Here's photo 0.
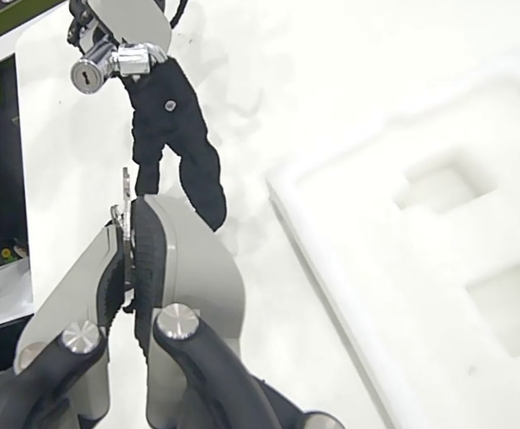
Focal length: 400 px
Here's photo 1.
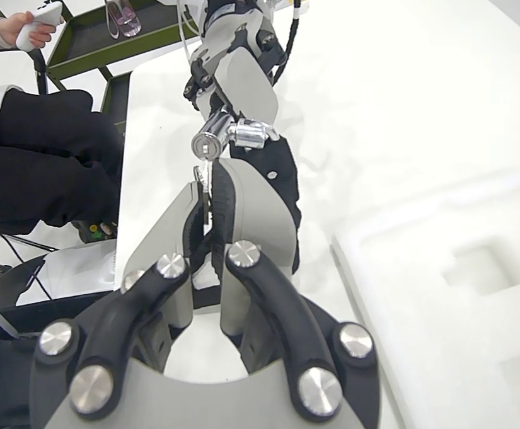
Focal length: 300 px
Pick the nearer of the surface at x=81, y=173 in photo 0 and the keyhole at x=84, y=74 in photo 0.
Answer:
the keyhole at x=84, y=74 in photo 0
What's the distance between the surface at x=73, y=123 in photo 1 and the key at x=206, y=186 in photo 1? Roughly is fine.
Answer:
28 inches
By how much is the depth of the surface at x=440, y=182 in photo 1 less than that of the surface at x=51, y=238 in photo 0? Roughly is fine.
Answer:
3 inches
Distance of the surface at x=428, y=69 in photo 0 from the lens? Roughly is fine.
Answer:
16 inches
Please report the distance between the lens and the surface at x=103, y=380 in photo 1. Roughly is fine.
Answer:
2 inches
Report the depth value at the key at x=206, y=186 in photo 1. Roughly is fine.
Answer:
5 inches
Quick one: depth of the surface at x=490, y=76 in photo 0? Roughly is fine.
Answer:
13 inches
